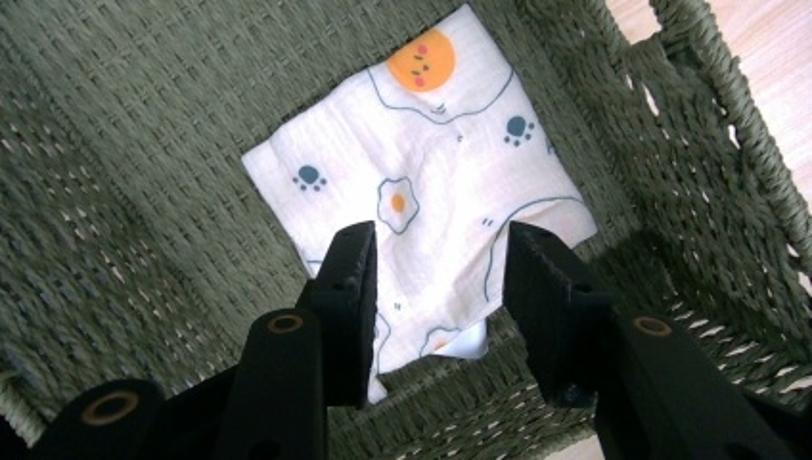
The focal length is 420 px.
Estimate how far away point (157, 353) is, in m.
0.21
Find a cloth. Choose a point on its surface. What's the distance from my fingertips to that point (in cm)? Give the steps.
Where the fingertips would meet: at (441, 257), depth ≈ 11.4 cm
Cloth: at (418, 154), depth ≈ 21.9 cm
Ahead = object depth - fingertip depth = 21.9 - 11.4 = 10.5 cm
Right of the fingertips ≈ -0.3 cm
Down from the fingertips ≈ -4.7 cm
Straight-line distance = √(ahead² + right² + down²) = √(10.5² + (-0.3)² + (-4.7)²) = 11.5 cm
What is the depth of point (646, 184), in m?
0.21
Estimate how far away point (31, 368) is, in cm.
15.6
